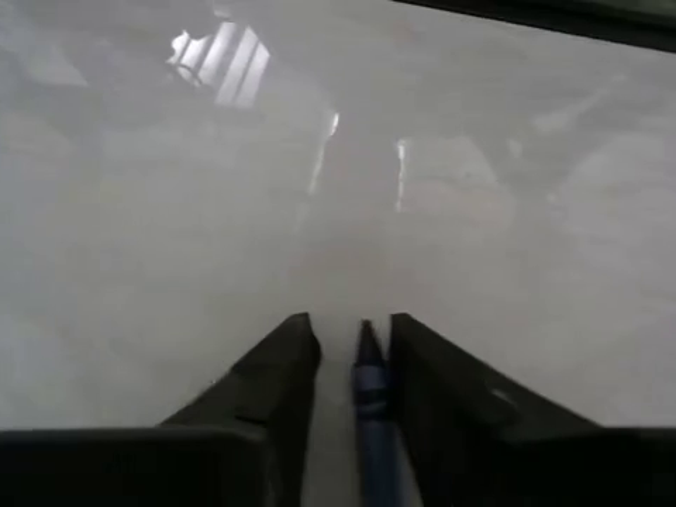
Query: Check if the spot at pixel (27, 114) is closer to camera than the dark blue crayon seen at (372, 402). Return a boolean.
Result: false
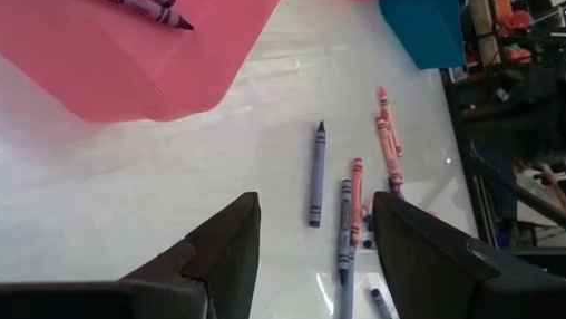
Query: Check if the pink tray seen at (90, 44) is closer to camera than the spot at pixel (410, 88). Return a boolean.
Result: true
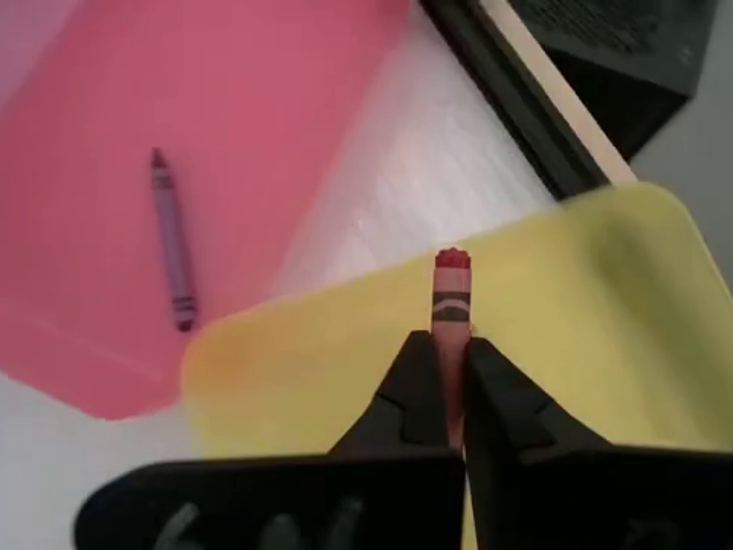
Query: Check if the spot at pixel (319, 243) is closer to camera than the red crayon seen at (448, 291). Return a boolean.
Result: false
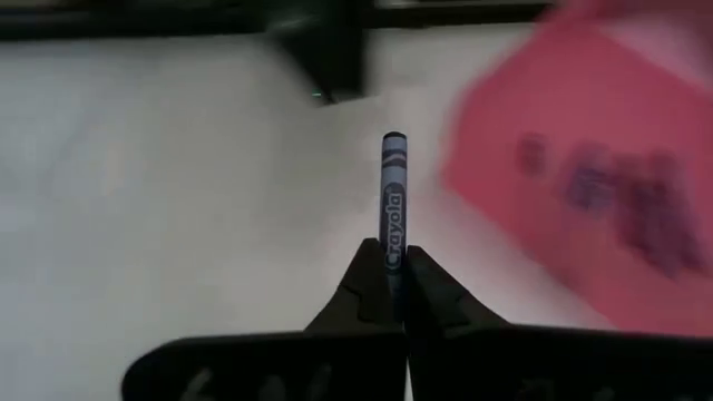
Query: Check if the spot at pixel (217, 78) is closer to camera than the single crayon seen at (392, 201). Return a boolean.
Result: false
